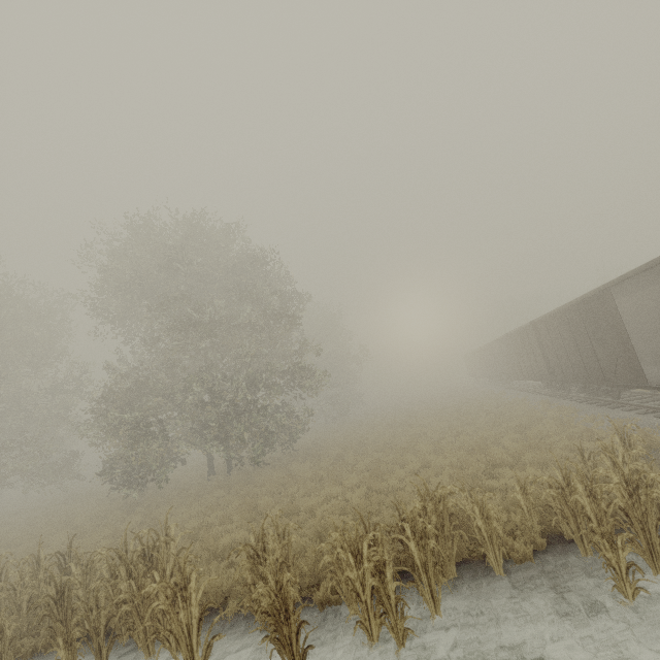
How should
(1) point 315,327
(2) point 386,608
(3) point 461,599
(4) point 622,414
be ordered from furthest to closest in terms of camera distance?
(1) point 315,327 > (4) point 622,414 > (3) point 461,599 > (2) point 386,608

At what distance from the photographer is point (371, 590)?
5.26 meters

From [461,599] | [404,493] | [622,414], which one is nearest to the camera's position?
[461,599]

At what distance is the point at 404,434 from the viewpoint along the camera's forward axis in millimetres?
20922

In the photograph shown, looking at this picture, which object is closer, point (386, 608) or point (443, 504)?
point (386, 608)

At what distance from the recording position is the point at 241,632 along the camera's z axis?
6262 millimetres

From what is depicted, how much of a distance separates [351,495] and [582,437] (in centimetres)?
838

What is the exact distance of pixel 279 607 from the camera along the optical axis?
17.3 feet

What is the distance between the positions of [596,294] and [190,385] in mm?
17444

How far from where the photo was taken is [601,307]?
12055 mm

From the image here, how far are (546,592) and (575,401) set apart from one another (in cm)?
1544

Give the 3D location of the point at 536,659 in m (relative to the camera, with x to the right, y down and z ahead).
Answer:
(2.82, 4.50, 4.51)

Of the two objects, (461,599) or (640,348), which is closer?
(461,599)

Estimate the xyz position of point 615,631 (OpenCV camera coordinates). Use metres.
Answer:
(4.01, 4.24, 4.64)

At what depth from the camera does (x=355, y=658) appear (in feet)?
17.0

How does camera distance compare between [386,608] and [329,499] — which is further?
[329,499]

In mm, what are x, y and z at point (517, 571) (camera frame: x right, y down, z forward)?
(3516, 4543, 6199)

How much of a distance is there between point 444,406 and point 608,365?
1758 centimetres

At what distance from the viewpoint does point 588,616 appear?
16.3 feet

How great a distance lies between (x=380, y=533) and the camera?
5309 millimetres

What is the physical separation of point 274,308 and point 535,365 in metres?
16.9

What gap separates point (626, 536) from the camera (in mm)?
5027
